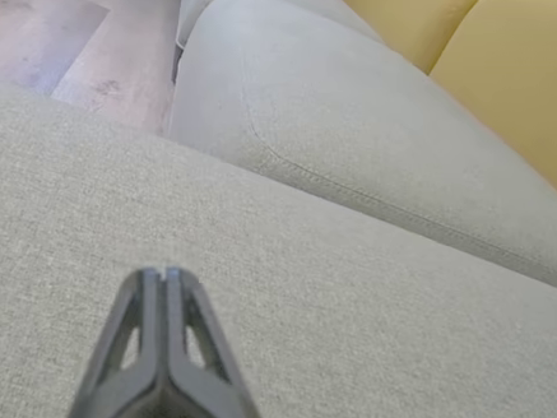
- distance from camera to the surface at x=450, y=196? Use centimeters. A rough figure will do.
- Estimated at 73 centimeters.
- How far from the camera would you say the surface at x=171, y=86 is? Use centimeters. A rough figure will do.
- The surface at x=171, y=86 sits about 183 centimeters away.
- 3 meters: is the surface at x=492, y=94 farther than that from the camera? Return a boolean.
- False
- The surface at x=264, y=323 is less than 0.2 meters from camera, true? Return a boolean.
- False
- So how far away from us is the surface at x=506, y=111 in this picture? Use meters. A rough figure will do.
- About 1.35 meters from the camera.
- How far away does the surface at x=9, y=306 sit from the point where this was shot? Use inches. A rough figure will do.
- Maybe 8 inches.
